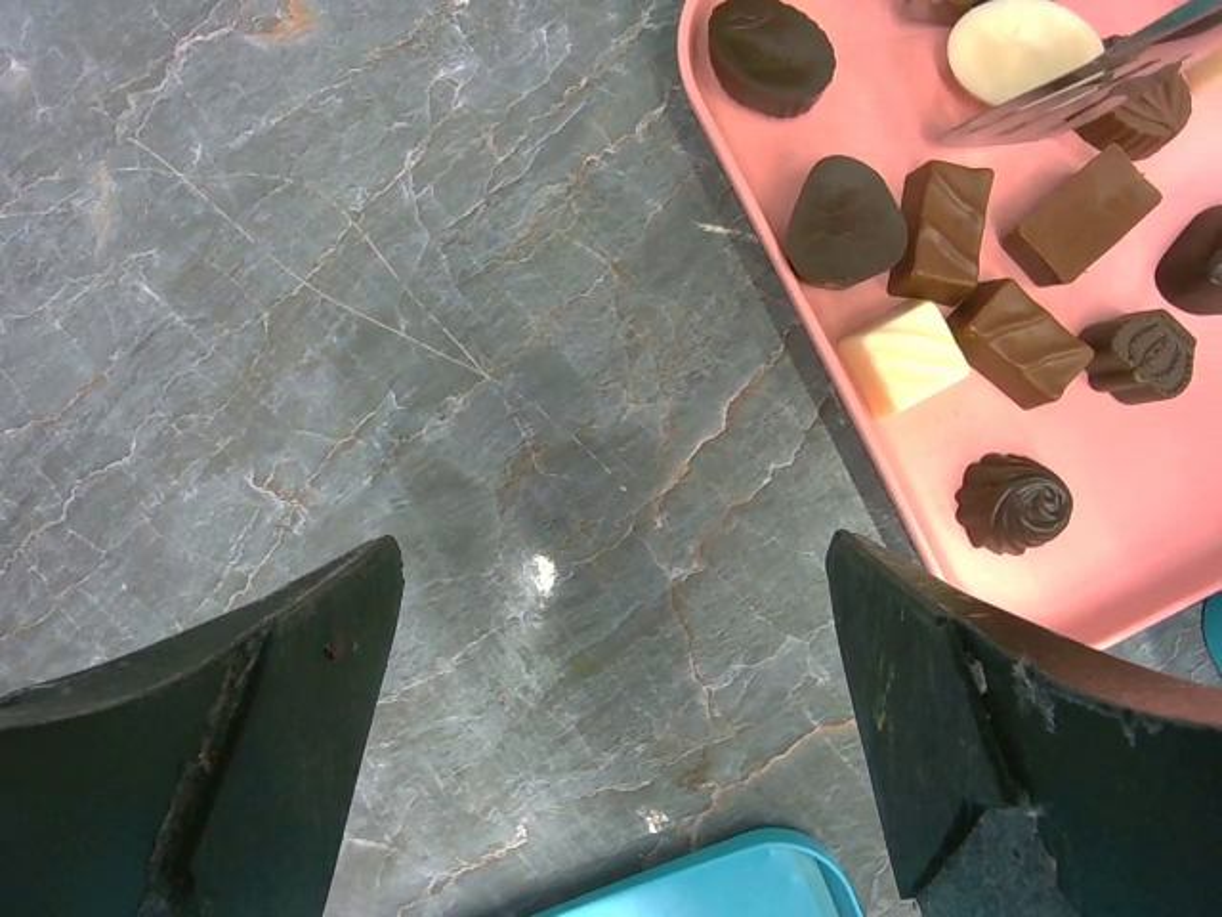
Q1. So how far away from us is the thin metal strip near 1070,86 in this picture?
A. 40 cm
B. 19 cm
A1. B

Q2. What's the physical length of the chocolate near 1016,342?
A. 2 cm
B. 1 cm
C. 4 cm
D. 7 cm
A2. C

